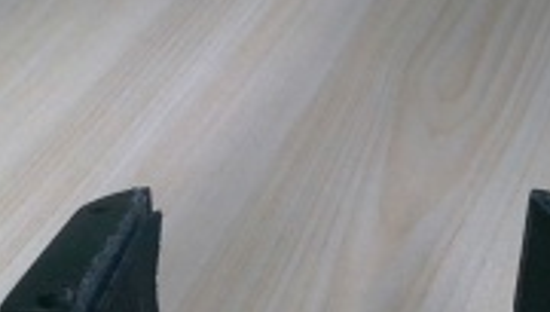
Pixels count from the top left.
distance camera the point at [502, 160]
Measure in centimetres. 18.2 centimetres
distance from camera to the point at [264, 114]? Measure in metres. 0.189 metres
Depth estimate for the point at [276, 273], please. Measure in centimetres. 15.8 centimetres
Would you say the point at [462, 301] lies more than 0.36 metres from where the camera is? no
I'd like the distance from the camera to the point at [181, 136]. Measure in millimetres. 184 millimetres
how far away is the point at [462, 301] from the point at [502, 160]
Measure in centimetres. 4.7 centimetres
